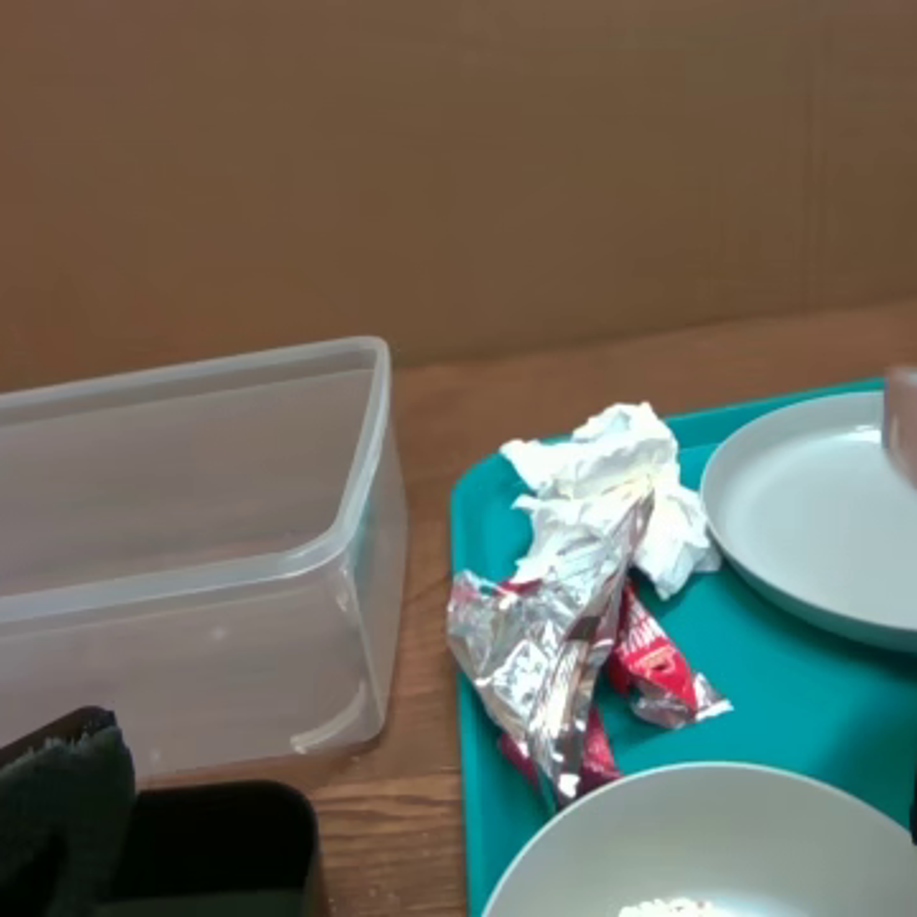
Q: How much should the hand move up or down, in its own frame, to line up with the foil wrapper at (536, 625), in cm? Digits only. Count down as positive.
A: 10.6
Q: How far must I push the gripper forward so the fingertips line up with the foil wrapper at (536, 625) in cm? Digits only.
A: 16.4
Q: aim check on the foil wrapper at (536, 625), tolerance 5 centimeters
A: nope
